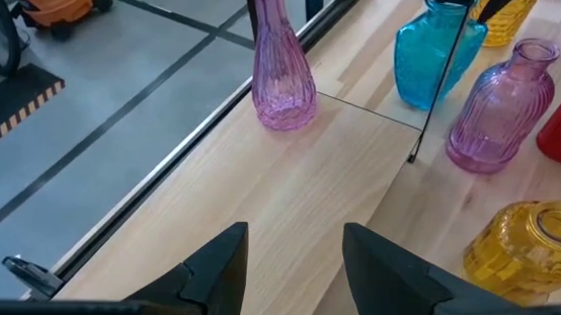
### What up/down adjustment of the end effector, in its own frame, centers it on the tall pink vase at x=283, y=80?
Up by 4 cm.

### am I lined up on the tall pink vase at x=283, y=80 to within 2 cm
No.

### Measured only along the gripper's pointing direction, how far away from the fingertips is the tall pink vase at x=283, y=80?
Roughly 23 cm.

